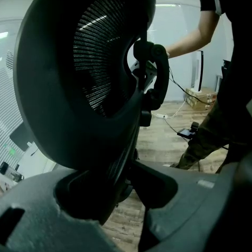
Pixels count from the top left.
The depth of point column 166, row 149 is 1.10 m.
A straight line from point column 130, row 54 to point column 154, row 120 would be 1.45 m long.
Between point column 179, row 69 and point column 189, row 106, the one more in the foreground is point column 179, row 69.
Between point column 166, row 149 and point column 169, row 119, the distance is 0.68 m.
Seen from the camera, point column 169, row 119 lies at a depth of 1.51 m.
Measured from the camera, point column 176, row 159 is 0.96 m away.
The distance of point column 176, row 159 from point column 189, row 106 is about 1.41 m.
